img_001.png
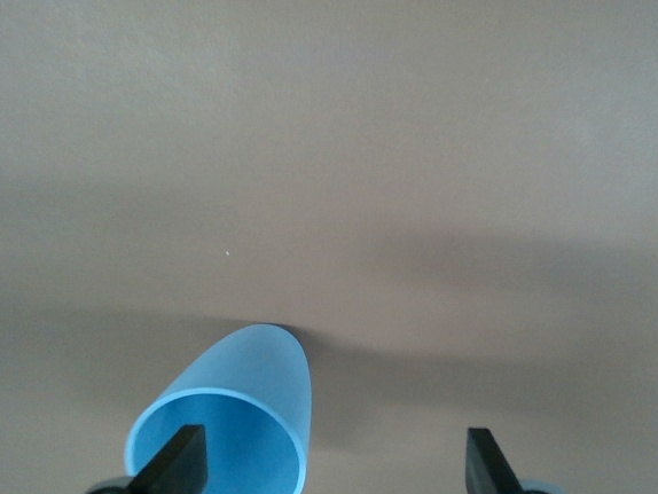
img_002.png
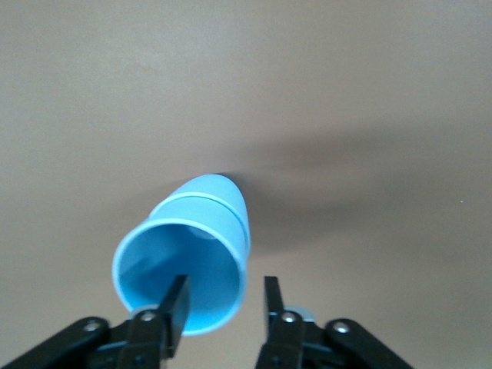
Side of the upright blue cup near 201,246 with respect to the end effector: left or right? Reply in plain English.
Measured against the claw, the upright blue cup near 201,246 lies left.

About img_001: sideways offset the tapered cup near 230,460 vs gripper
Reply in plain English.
The arm's lateral step to align the jaws with the tapered cup near 230,460 is 0.065 m to the left.

